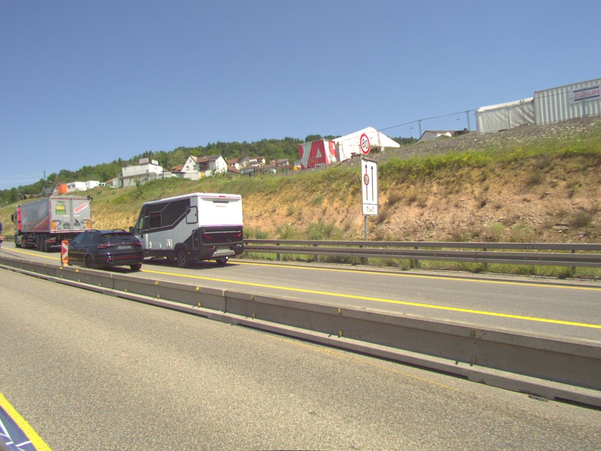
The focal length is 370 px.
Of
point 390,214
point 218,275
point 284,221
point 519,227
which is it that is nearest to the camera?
point 218,275

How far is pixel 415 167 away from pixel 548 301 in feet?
46.4

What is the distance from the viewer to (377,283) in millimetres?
9702

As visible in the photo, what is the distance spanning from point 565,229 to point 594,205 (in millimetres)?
1537

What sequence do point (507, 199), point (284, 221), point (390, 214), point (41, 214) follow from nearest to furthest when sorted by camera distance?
point (507, 199) → point (390, 214) → point (284, 221) → point (41, 214)

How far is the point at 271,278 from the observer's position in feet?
35.8

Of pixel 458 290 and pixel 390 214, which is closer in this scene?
pixel 458 290

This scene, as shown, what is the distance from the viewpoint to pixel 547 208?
575 inches

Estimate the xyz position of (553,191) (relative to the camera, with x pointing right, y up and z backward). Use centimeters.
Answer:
(1007, 132, -1520)

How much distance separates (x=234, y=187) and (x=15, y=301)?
1000 inches

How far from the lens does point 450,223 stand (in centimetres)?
1626

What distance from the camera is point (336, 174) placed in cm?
2449

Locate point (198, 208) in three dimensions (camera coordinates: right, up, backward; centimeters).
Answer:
(-359, 56, -1303)

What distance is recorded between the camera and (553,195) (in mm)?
15057

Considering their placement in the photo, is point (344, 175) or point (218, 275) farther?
point (344, 175)

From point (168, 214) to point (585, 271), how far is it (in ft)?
43.9

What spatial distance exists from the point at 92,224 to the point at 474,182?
23.9 m

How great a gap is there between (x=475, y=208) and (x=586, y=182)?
155 inches

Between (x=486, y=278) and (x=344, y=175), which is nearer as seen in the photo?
(x=486, y=278)

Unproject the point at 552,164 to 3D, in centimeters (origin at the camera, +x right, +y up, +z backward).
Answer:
(1057, 249, -1601)

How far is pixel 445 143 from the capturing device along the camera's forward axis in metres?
27.8

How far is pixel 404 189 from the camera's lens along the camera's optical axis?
19.7 metres

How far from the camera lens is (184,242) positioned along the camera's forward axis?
13841 millimetres
